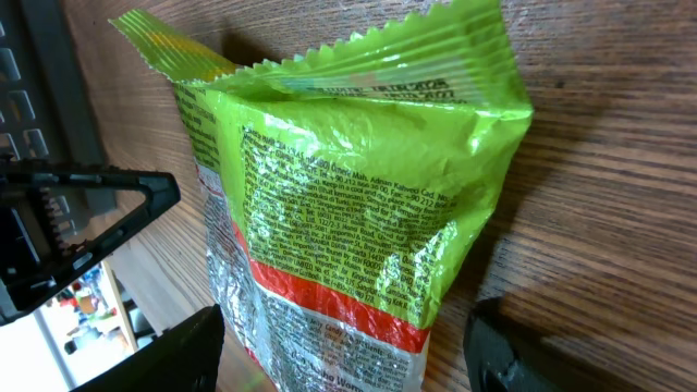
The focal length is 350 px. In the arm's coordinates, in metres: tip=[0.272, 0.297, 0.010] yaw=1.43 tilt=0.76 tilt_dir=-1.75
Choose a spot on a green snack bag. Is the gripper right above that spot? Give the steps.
Green snack bag: pixel (356, 137)
Spot straight below the gripper: (350, 320)
Gap right in the picture ≈ 0.001 m
Gap up in the picture ≈ 0.052 m
Picture right, in the arm's axes = (cos(yaw), sin(yaw)) = (cos(1.43), sin(1.43)) = (0.140, 0.990)
Picture up, in the arm's axes = (-sin(yaw), cos(yaw)) = (-0.990, 0.140)
Move = gap right × picture right + gap up × picture up = 0.001 × (0.140, 0.990) + 0.052 × (-0.990, 0.140) = (-0.051, 0.008) m
Target = tip + move = (0.272, 0.297) + (-0.051, 0.008) = (0.221, 0.305) m
Length of the move = √((-0.051)² + 0.008²) = 0.052 m
Lined up (within 0.02 m)? 0.052 ≥ 0.02, so no
